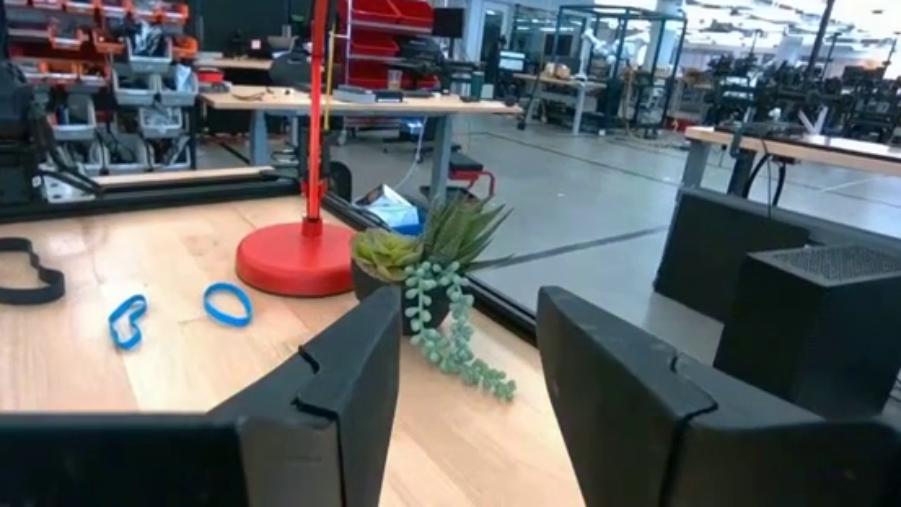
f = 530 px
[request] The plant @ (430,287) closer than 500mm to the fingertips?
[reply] Yes.
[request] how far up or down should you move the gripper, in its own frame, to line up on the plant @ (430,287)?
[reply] 147mm down.
